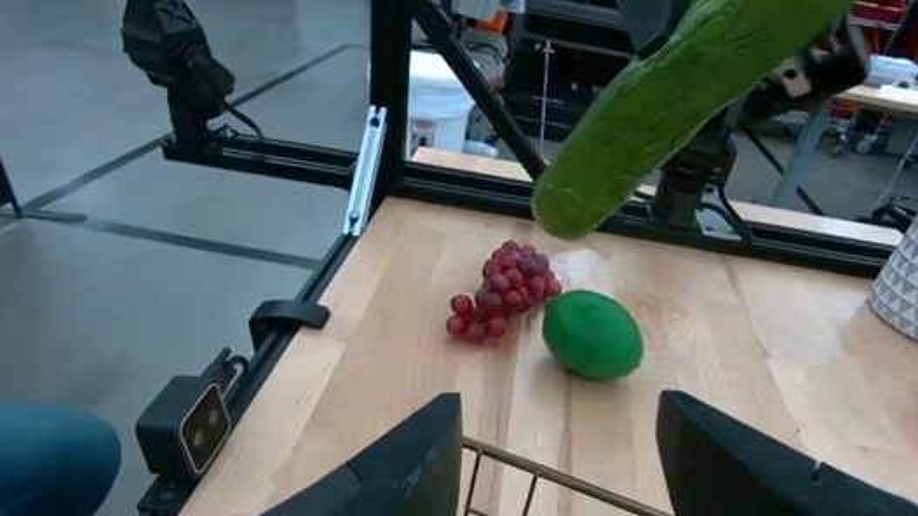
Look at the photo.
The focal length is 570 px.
Imagine wiping the image blank with a sideways stroke beginning at the right border. Does the cucumber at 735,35 vanish ahead of the centre point? Format: JSON
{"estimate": "yes"}
A hand reaching in from which edge of the photo is more likely to knock the cucumber, right or left? Format: JSON
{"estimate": "right"}
Towing the cucumber and the green lime-like fruit at 593,333 away from the lens together, is the cucumber the trailing one? Format: JSON
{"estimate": "yes"}
